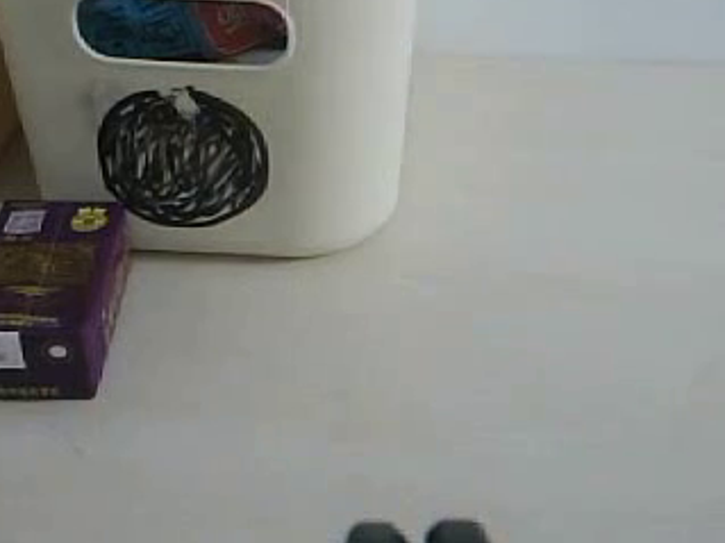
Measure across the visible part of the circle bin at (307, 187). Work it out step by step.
Physical span ≈ 15.7 cm
Opposite edges: (13, 87), (414, 15)
Apparent span = √((414 - 13)² + (87 - 15)²) = 407 px
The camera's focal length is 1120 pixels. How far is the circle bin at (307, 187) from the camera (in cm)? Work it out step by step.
Depth = focal length · physical span / apparent span = 1120 · 15.7 / 407 = 43.2 cm
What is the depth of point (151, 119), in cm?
43.0
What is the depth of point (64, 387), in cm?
39.6
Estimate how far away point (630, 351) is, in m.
0.433
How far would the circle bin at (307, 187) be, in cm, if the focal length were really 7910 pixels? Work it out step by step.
Depth = focal length · physical span / apparent span = 7910 · 15.7 / 407 = 305.1 cm
